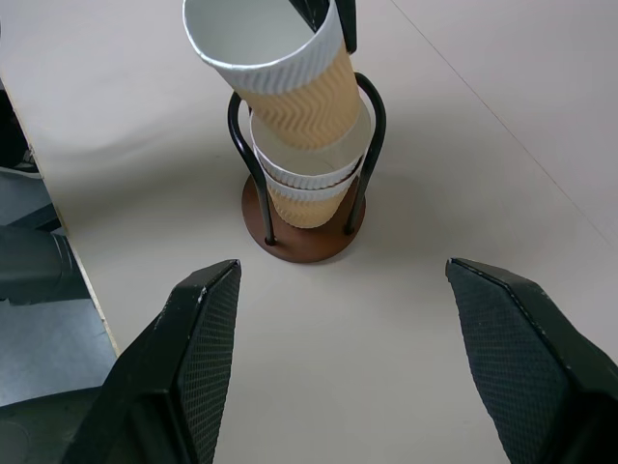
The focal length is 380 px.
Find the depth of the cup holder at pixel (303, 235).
The distance from the camera to the cup holder at pixel (303, 235) is 32.0 cm.
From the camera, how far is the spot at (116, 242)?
The depth at the spot at (116, 242) is 32.3 cm.
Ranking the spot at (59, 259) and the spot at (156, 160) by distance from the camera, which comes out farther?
Ranking the spot at (59, 259) and the spot at (156, 160) by depth, the farther comes out as the spot at (59, 259).
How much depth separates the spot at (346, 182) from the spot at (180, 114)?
How much farther the spot at (180, 114) is than the spot at (346, 182) from the camera: 13.3 cm.
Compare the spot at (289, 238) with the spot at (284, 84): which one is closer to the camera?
Of the spot at (289, 238) and the spot at (284, 84), the camera is closer to the spot at (284, 84).
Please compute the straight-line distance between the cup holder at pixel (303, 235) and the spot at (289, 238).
Going straight from the cup holder at pixel (303, 235) to the spot at (289, 238) covers 1.2 cm.
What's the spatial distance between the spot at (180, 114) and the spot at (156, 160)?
distance from the spot at (180, 114) to the spot at (156, 160) is roughly 5.2 cm
